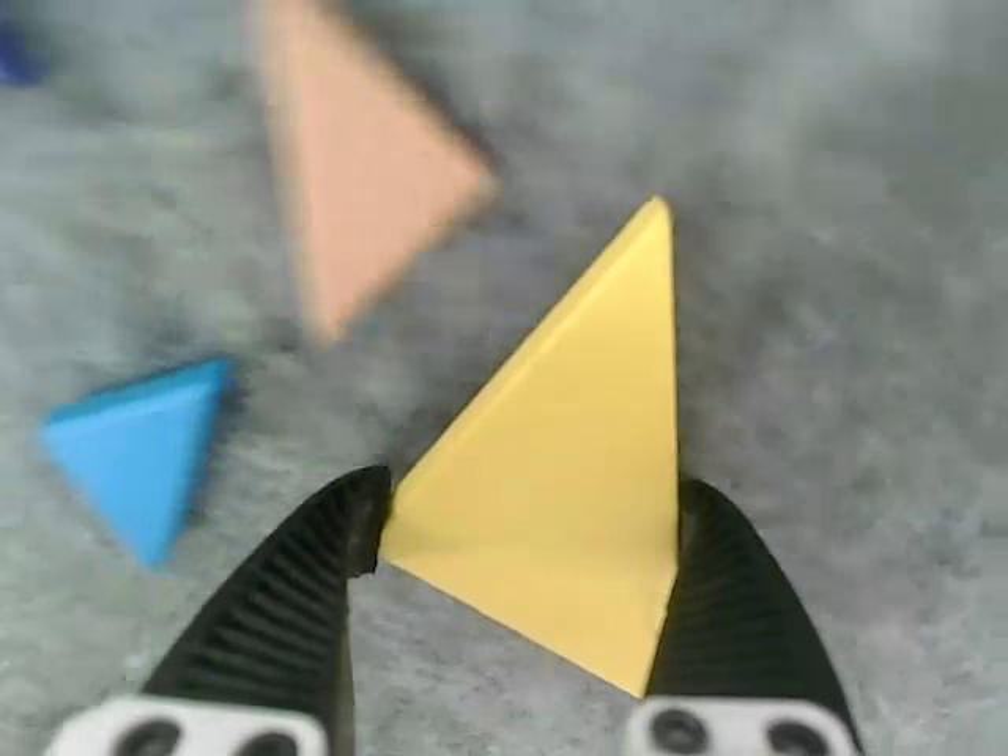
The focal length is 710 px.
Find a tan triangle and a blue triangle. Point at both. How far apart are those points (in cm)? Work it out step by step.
Tan triangle: at (355, 205), depth ~ 9.7 cm
Blue triangle: at (134, 449), depth ~ 11.6 cm
Gap across the image ~ 5.3 cm
Depth gap = 11.6 - 9.7 = 1.9 cm
Total distance = sqrt(gap across the image**2 + depth gap**2) = sqrt(5.3**2 + 1.9**2) = 5.6 cm
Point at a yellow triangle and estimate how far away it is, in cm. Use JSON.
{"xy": [569, 471], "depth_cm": 11.1}
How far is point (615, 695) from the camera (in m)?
0.150
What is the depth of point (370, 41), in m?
0.088
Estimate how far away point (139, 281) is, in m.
0.108
